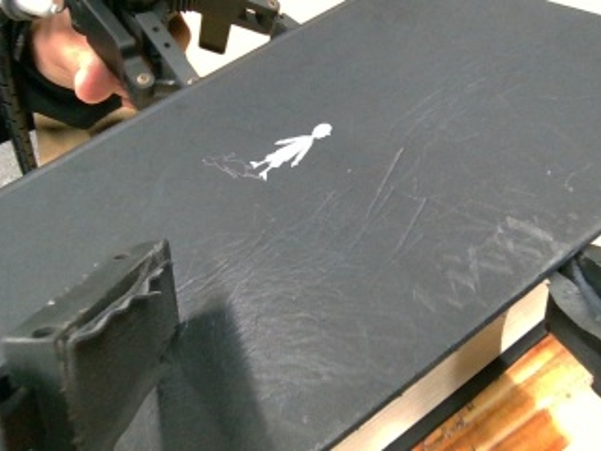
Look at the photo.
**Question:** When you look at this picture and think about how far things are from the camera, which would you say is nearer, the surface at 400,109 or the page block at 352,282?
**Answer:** the page block at 352,282

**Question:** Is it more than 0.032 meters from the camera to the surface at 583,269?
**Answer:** yes

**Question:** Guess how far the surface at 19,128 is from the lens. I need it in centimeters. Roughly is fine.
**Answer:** about 29 centimeters

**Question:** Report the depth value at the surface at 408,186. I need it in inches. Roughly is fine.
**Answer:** about 4 inches

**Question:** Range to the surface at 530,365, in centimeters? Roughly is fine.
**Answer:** about 16 centimeters

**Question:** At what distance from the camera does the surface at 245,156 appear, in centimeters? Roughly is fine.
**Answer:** about 14 centimeters

